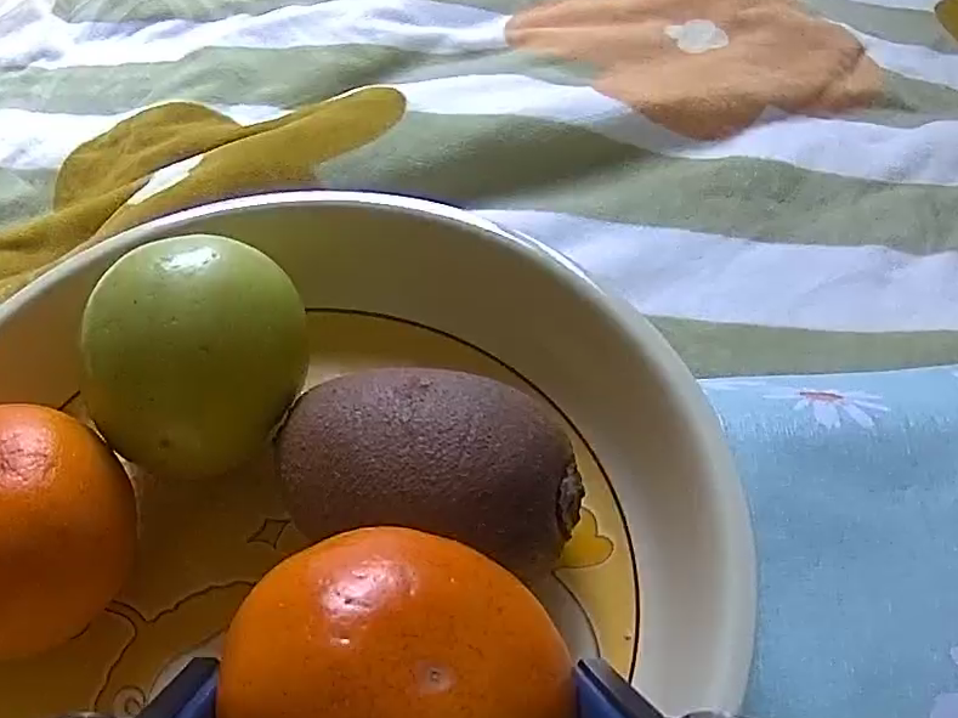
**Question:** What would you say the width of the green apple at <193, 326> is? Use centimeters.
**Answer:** around 5.1 centimeters

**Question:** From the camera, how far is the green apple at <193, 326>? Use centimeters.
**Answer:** around 19.3 centimeters

